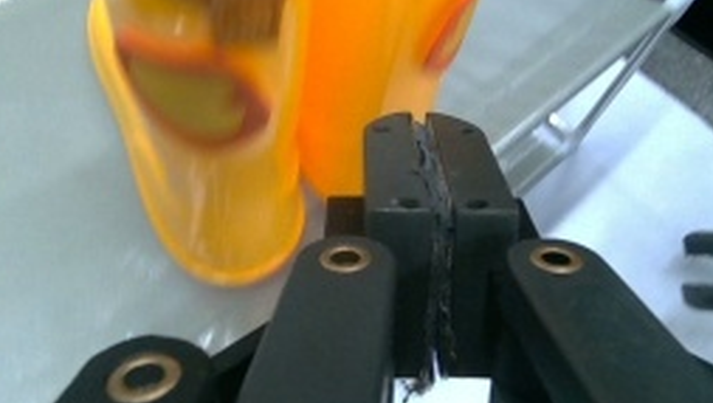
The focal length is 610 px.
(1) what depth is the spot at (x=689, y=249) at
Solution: About 49.7 centimeters from the camera.
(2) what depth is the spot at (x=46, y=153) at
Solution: About 29.8 centimeters from the camera.
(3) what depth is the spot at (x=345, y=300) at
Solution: About 6.9 centimeters from the camera.
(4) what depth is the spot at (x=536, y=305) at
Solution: About 6.8 centimeters from the camera.
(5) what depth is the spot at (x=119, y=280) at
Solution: About 27.2 centimeters from the camera.
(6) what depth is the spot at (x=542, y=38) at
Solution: About 36.5 centimeters from the camera.
